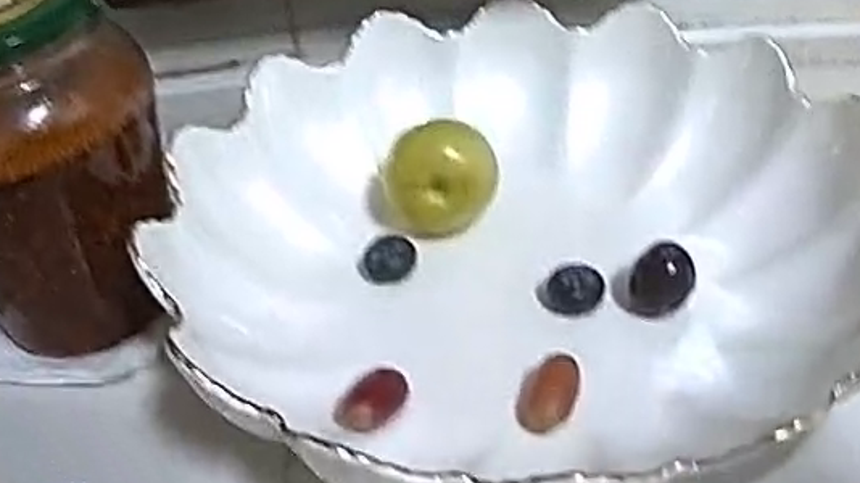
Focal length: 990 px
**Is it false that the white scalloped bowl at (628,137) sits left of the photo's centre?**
yes

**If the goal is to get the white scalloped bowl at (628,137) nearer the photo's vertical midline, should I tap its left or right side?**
right

